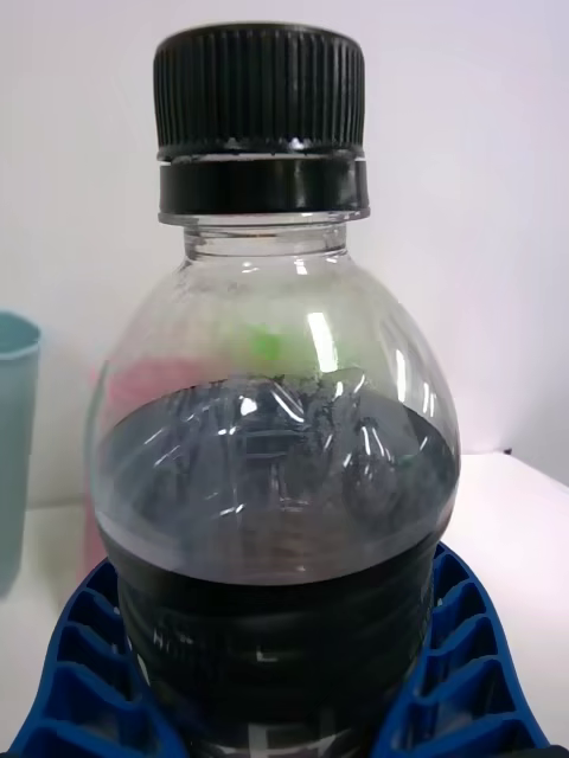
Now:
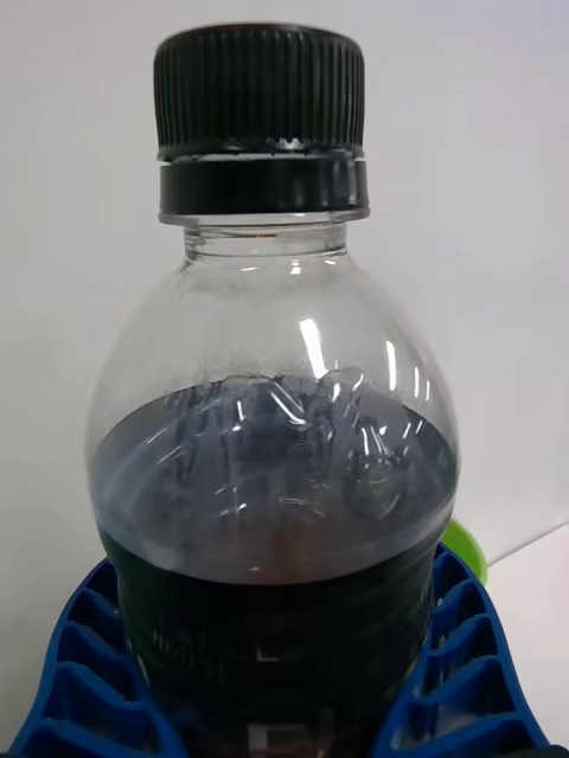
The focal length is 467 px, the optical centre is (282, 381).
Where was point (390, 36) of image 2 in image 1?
[363, 49]
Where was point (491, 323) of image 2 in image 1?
[425, 262]
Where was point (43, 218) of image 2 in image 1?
[145, 126]
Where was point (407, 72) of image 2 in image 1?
[373, 73]
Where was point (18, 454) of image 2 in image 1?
[107, 265]
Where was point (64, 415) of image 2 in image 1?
[136, 248]
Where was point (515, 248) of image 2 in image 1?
[447, 209]
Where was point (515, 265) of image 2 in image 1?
[447, 222]
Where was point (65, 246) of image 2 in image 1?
[154, 145]
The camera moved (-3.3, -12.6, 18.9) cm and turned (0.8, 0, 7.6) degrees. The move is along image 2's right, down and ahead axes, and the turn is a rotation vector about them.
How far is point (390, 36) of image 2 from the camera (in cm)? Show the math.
Same point in image 1: (363, 49)
Lens distortion: small
With the camera's turn undone = (363, 49) rotated by (-0.8, 0, -7.6) degrees = (318, 51)
Parallax in x = 318 - 390 = -72 px
Pixels from centre = 318 - 282 = 36 px
Depth = (focal length * move right - pixels from centre * move ahead) / parallax = (467 * (-3.3) - 36 * 18.9) / (-72) = (-1541.1 - 680.4) / (-72) = -2221.5 / (-72) = 30.9 cm
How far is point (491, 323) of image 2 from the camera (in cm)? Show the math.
Same point in image 1: (425, 262)
Lens distortion: small
With the camera's turn undone = (425, 262) rotated by (-0.8, 0, -7.6) degrees = (408, 251)
Parallax in x = 408 - 491 = -83 px
Pixels from centre = 408 - 282 = 126 px
Depth = (focal length * move right - pixels from centre * move ahead) / parallax = (467 * (-3.3) - 126 * 18.9) / (-83) = (-1541.1 - 2381.4) / (-83) = -3922.5 / (-83) = 47.3 cm
